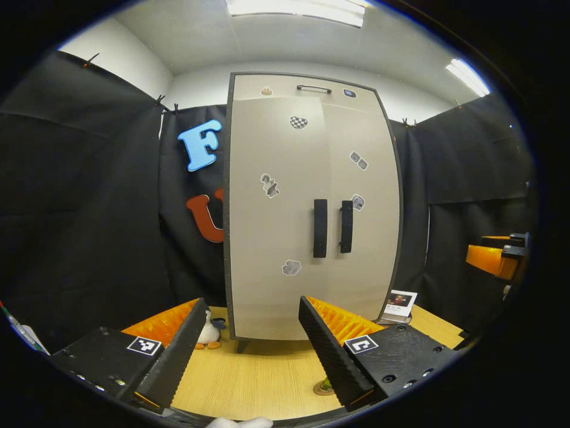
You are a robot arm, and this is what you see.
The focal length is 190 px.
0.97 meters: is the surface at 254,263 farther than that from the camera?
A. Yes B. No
B
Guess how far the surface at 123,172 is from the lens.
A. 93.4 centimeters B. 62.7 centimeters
B
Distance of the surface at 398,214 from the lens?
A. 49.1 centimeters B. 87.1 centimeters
A
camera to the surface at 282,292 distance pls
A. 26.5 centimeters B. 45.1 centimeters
B
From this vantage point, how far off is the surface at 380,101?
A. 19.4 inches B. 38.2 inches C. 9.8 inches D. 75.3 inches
A
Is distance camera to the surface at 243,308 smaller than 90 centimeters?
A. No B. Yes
B
